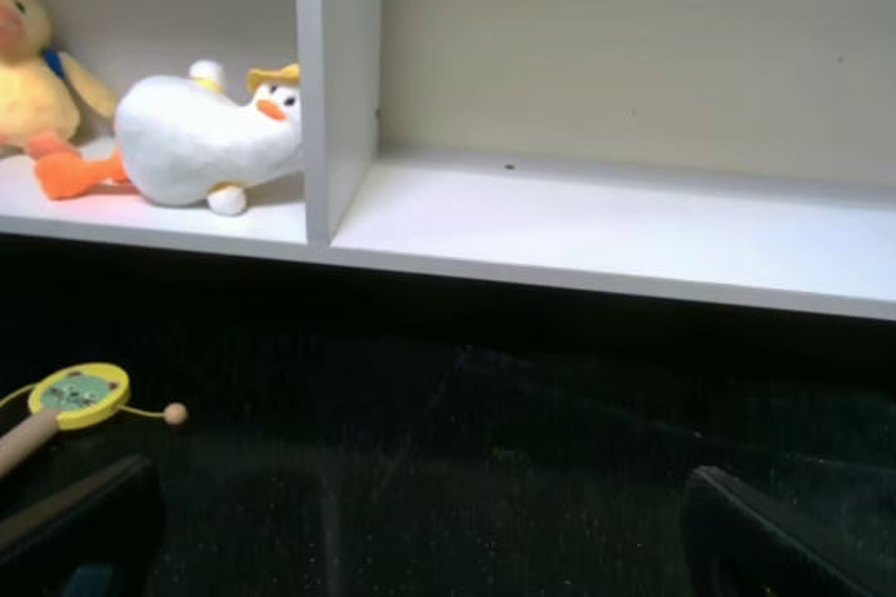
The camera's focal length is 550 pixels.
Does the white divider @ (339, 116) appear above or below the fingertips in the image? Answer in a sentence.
The white divider @ (339, 116) appears above the fingertips in the image.

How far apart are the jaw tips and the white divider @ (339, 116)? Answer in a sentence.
That's about 254 millimeters.

